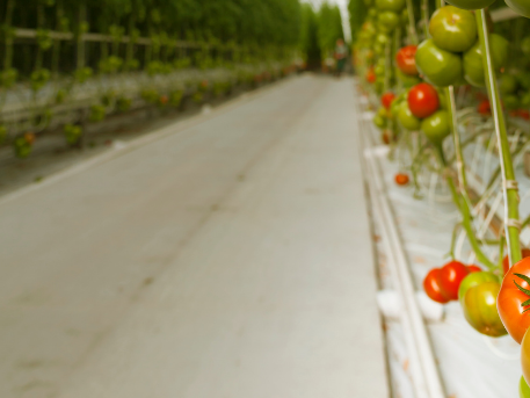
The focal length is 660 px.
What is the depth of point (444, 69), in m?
0.84
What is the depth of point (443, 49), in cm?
83.8
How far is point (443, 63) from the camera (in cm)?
83.5
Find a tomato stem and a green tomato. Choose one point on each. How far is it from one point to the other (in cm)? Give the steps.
Tomato stem: pixel (503, 146), depth ≈ 69.7 cm
Green tomato: pixel (483, 309), depth ≈ 70.1 cm
Offset in the image plane ≈ 17.4 cm
Depth offset = 70.1 − 69.7 = 0.4 cm
Distance = √(offset in the image plane² + depth offset²) = √(17.4² + 0.4²) = 17.4 cm
